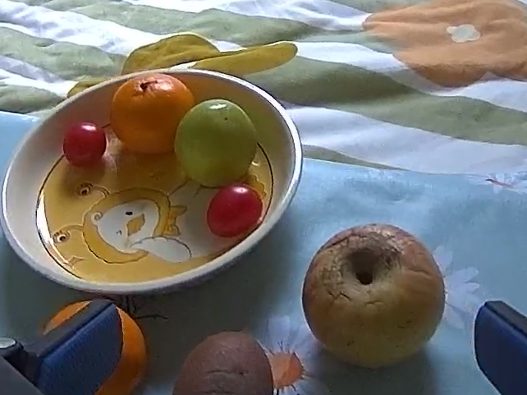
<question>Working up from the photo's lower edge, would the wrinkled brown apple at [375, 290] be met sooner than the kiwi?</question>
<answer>no</answer>
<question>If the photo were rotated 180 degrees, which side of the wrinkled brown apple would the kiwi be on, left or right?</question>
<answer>right</answer>
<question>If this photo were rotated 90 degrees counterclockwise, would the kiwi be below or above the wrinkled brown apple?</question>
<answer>below</answer>
